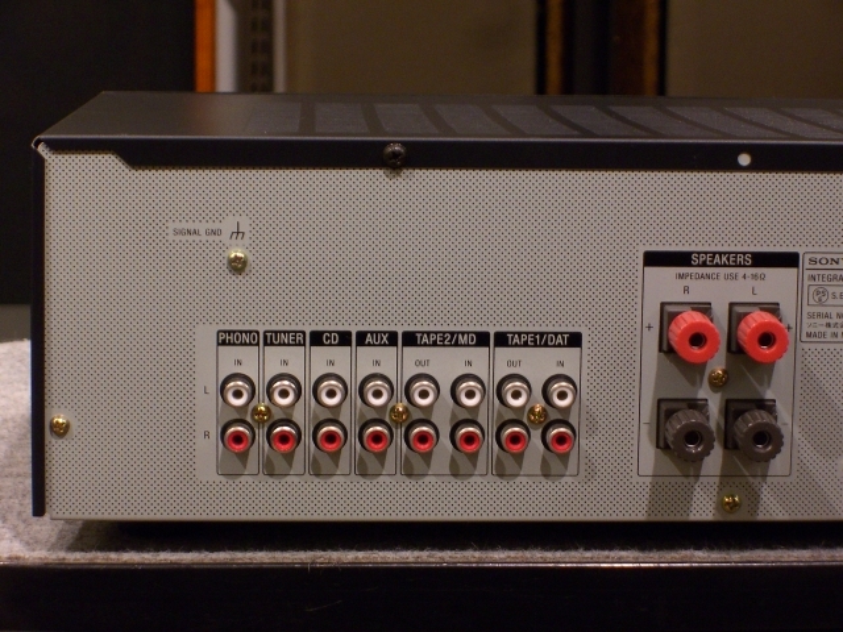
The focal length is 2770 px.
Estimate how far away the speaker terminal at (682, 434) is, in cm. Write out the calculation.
Endpoints: (686, 398), (686, 461)
Real span ~ 1.9 cm
Span in pixels = 461 - 398 = 63 px
Depth = focal length * real span / span in pixels = 2770 * 1.9 / 63 = 83.5 cm
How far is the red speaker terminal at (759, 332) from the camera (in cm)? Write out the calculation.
Endpoints: (729, 336), (789, 336)
Real span ~ 1.8 cm
Span in pixels = 789 - 729 = 60 px
Depth = focal length * real span / span in pixels = 2770 * 1.8 / 60 = 83.1 cm
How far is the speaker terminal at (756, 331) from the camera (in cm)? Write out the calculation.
Endpoints: (727, 336), (789, 336)
Real span ~ 1.9 cm
Span in pixels = 789 - 727 = 62 px
Depth = focal length * real span / span in pixels = 2770 * 1.9 / 62 = 84.9 cm
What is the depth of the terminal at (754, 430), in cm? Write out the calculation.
Endpoints: (753, 398), (754, 461)
Real span ~ 1.9 cm
Span in pixels = sqrt((754 - 753)**2 + (461 - 398)**2) = 63 px
Depth = focal length * real span / span in pixels = 2770 * 1.9 / 63 = 83.5 cm
